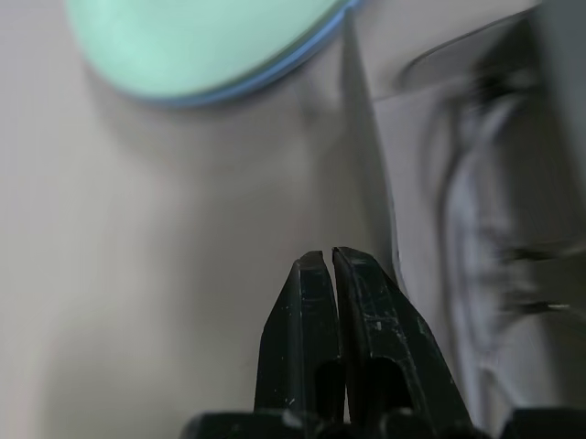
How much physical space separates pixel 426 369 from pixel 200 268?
122 millimetres

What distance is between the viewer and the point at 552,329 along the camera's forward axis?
10.4cm

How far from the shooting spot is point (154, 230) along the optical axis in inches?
6.92

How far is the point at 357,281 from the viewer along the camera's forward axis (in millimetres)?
77

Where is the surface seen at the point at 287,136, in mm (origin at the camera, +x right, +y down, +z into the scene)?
(-3, -36, 153)

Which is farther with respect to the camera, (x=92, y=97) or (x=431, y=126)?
(x=92, y=97)

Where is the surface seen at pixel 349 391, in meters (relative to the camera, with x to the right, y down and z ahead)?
(0.011, 0.033, 0.070)

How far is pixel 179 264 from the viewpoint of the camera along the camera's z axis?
16.8 cm

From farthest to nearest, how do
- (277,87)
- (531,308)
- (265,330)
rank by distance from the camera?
1. (277,87)
2. (531,308)
3. (265,330)

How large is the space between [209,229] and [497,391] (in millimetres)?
124

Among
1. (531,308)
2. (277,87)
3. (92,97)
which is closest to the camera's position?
(531,308)

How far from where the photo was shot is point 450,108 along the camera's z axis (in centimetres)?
12.1

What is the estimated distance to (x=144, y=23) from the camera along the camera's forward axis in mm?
189

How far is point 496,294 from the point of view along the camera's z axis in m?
0.110

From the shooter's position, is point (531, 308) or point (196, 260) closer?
point (531, 308)

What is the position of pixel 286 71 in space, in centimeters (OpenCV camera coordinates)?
(-0.3, -6.3, 15.2)

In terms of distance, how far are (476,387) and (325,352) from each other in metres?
0.074

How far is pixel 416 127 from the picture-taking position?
0.405 feet

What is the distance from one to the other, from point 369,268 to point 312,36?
10.3cm

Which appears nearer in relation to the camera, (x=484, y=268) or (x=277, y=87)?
(x=484, y=268)

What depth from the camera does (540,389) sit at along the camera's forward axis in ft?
0.340

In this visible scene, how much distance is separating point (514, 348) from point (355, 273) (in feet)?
0.214
